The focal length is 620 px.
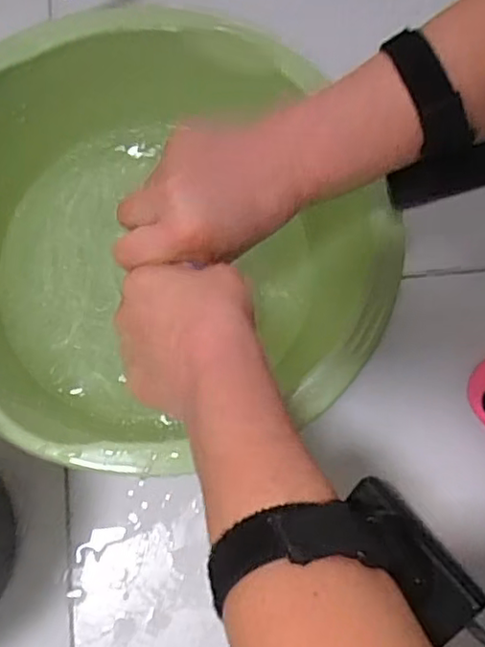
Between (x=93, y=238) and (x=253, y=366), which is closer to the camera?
(x=253, y=366)

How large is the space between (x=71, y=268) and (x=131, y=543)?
256mm

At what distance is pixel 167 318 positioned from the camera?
0.333 meters

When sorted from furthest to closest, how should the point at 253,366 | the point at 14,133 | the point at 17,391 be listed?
the point at 14,133 > the point at 17,391 > the point at 253,366

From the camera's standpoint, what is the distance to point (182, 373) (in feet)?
1.039

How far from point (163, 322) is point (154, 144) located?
1.061 feet

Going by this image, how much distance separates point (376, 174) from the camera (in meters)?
0.362

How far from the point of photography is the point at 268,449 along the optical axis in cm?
26.3

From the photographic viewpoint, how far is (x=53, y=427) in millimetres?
431

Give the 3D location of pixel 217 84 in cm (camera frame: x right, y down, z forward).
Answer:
(-2.2, -20.4, 52.5)

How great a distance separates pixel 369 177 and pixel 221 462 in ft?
0.629

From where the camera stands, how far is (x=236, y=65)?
20.05 inches

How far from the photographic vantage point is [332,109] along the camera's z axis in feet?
1.149

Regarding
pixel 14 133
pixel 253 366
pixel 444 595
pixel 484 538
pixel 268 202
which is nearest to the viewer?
pixel 444 595

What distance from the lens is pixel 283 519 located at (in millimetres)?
234

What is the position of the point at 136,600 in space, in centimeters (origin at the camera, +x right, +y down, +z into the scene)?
(-9.2, 23.9, 53.5)

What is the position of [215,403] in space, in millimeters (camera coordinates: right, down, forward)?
(-13, 36, 285)

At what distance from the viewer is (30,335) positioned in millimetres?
542

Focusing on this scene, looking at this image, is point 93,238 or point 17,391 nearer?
point 17,391

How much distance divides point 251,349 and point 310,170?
118 millimetres

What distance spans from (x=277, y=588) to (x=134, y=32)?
421 millimetres

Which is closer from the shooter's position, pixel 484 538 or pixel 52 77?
pixel 52 77

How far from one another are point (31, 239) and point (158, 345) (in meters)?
0.301
